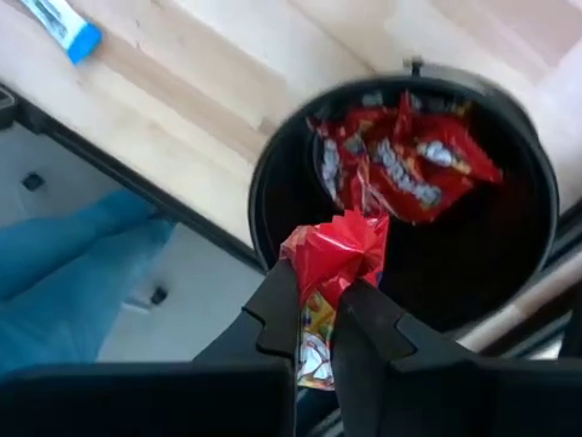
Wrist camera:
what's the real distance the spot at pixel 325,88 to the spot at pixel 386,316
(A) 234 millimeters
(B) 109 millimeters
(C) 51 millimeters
A

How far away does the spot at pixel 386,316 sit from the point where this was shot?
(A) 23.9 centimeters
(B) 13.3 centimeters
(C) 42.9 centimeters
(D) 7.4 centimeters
D

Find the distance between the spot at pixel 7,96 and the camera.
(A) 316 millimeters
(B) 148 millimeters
A

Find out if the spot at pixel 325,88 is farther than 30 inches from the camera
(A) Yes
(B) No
B

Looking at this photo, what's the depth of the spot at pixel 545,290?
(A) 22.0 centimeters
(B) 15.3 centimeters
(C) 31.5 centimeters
C

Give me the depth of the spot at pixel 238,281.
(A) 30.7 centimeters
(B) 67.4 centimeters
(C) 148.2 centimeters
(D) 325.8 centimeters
C

